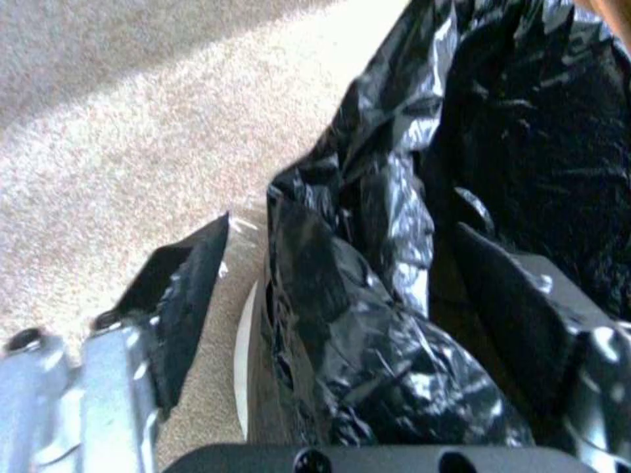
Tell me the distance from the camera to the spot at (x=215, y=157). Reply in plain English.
The spot at (x=215, y=157) sits 0.356 meters from the camera.
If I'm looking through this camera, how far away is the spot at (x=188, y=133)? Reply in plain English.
The spot at (x=188, y=133) is at a depth of 0.348 meters.
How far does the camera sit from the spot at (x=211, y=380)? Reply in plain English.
By my estimate, the spot at (x=211, y=380) is 0.300 meters from the camera.
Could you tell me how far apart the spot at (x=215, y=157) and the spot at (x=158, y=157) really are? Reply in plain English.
Straight-line distance, the spot at (x=215, y=157) to the spot at (x=158, y=157): 0.058 meters.
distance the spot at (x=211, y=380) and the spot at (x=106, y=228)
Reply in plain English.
The segment joining the spot at (x=211, y=380) and the spot at (x=106, y=228) has a length of 0.142 meters.
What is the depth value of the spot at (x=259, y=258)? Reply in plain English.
The camera is separated from the spot at (x=259, y=258) by 0.351 meters.
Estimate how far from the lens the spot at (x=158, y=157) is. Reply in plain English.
The camera sees the spot at (x=158, y=157) at a depth of 0.328 meters.
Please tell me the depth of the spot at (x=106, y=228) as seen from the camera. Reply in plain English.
The spot at (x=106, y=228) appears at a camera distance of 0.292 meters.
